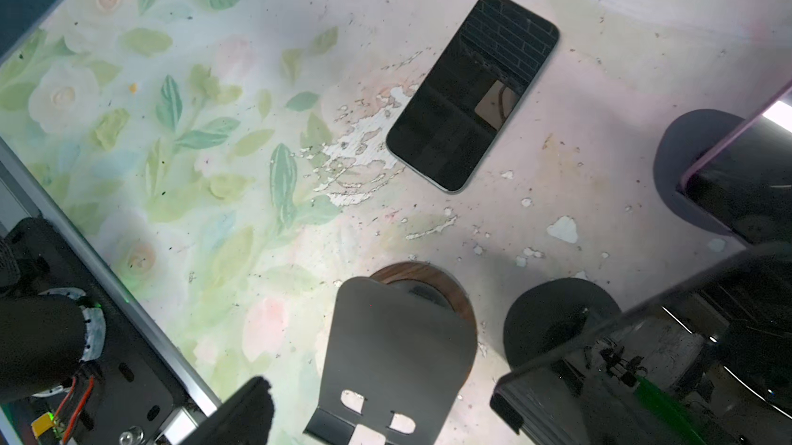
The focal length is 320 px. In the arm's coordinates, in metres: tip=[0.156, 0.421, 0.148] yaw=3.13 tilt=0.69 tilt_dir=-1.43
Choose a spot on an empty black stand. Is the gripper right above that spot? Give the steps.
Empty black stand: at (399, 353)
Where the gripper would land: (432, 351)
Offset right in the image ≈ -0.017 m
Offset up in the image ≈ -0.002 m
Image right, in the arm's axes = (cos(yaw), sin(yaw)) = (cos(3.13), sin(3.13)) = (-1.000, 0.012)
Image up, in the arm's axes = (-sin(yaw), cos(yaw)) = (-0.012, -1.000)
Move = offset right × image right + offset up × image up = -0.017 × (-1.000, 0.012) + (-0.002) × (-0.012, -1.000) = (0.017, 0.002) m
Target = tip + move = (0.156, 0.421) + (0.017, 0.002) = (0.173, 0.423) m
Distance to move = √(0.017² + 0.002²) = 0.017 m
Lined up (within 0.02 m)? 0.017 < 0.02, so yes
